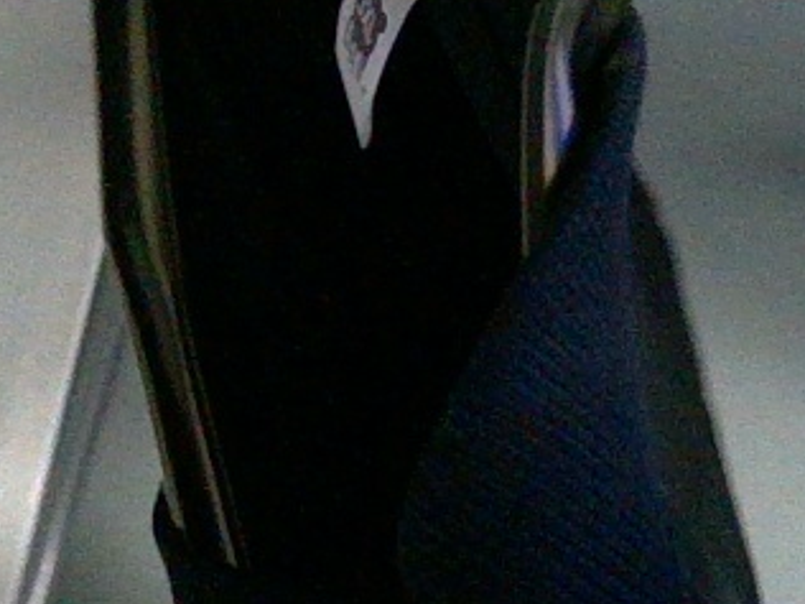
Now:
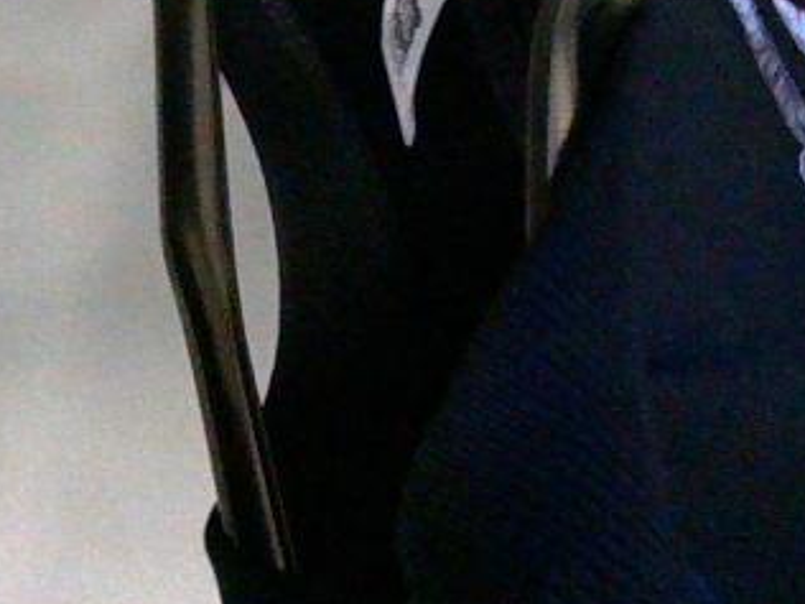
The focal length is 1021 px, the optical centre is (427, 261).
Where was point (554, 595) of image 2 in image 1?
on the gripper
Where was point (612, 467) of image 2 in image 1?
on the gripper
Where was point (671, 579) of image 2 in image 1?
on the gripper
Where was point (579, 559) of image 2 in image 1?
on the gripper
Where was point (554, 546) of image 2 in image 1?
on the gripper
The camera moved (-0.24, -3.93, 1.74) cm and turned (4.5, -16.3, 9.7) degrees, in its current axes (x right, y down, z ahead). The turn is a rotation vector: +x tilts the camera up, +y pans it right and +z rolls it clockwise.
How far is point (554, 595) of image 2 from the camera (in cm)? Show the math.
Match in image 1: it moves with the camera, so can't triangulate
Estimated depth ≈ 6.3 cm
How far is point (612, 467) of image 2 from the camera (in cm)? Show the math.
Match in image 1: it moves with the camera, so can't triangulate
Estimated depth ≈ 6.5 cm
